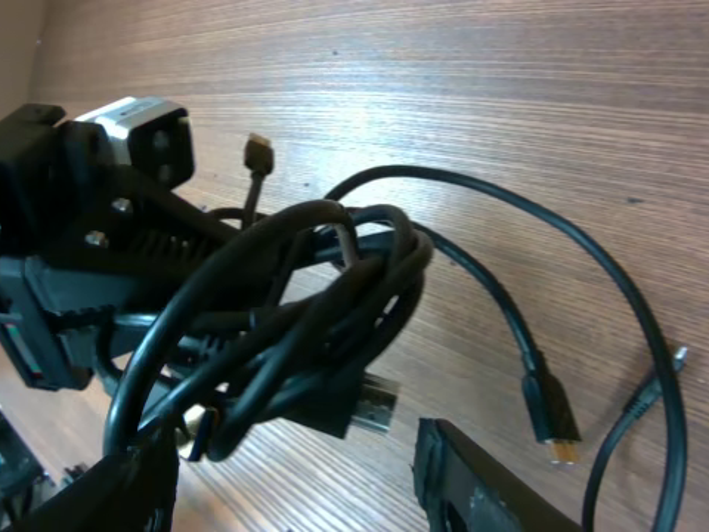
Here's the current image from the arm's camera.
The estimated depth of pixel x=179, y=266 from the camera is 16.0 centimeters.
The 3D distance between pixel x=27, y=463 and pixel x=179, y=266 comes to 226.5 centimeters.
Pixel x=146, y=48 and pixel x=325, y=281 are 40.4 centimeters apart.
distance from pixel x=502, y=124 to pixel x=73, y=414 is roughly 62.0 centimeters
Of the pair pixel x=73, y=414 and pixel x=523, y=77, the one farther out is pixel x=73, y=414.
